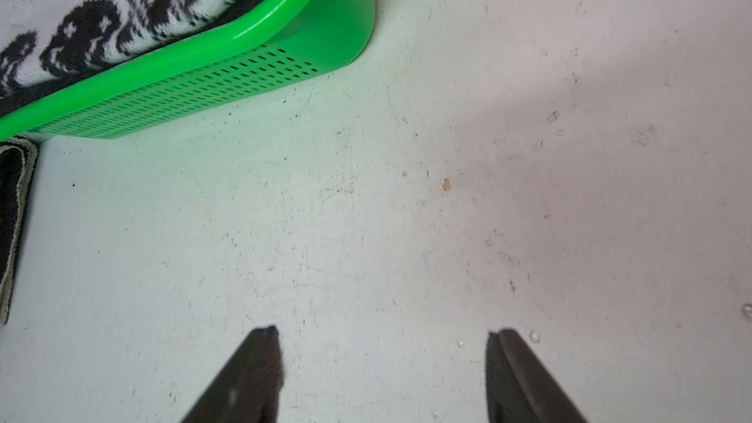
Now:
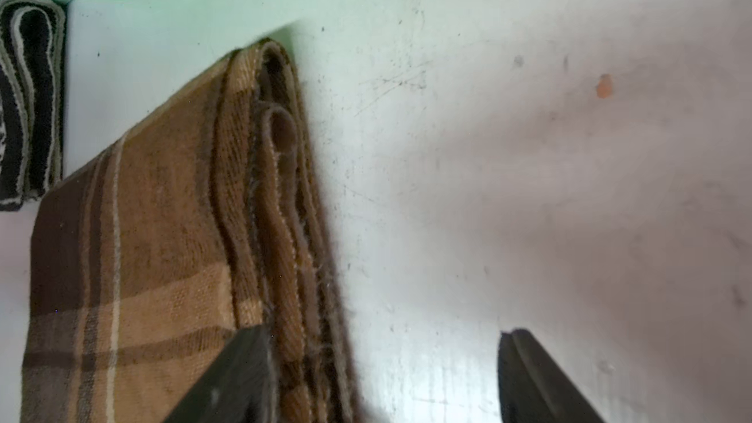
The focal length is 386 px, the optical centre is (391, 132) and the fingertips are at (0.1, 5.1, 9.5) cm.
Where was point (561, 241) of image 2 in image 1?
[432, 273]
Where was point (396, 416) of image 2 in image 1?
out of view
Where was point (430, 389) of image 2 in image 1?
[363, 398]
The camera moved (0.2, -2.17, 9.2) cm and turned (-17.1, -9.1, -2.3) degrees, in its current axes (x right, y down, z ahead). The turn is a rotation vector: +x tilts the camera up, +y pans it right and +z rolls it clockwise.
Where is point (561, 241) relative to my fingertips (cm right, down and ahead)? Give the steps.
Same point in image 1: (432, 273)
Lens distortion: small, but non-square pixels can throw off triangulation
Depth by eye ≈ 11.6 cm
Right of the camera ≈ 5.1 cm
Down from the camera ≈ 3.1 cm
From the fingertips = (right, down, depth) - fingertips = (5.1, 3.1, 11.6) - (0.1, 5.1, 9.5) = (5.0, -2.0, 2.1) cm
Between the fingers? no
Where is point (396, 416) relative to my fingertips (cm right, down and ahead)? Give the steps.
Same point in image 1: out of view, so can't triangulate
Depth by eye ≈ 14.2 cm
Right of the camera ≈ 0.2 cm
Down from the camera ≈ 9.8 cm
From the fingertips = (right, down, depth) - fingertips = (0.2, 9.8, 14.2) - (0.1, 5.1, 9.5) = (0.1, 4.7, 4.7) cm
Between the fingers? no
